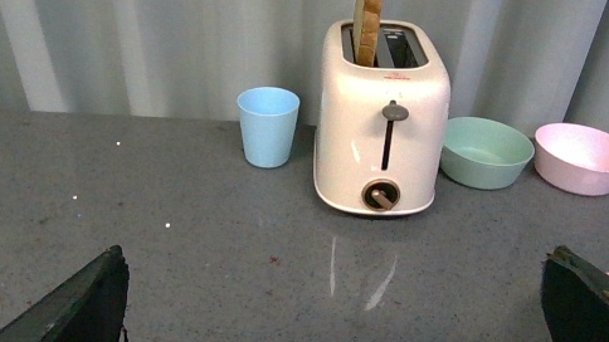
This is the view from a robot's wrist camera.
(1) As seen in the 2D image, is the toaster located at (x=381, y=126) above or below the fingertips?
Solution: above
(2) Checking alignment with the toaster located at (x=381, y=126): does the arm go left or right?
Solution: right
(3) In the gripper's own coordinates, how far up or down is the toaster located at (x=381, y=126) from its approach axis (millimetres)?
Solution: 147 down
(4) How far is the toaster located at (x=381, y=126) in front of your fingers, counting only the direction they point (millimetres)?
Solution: 362
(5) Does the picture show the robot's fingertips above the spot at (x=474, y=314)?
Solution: yes
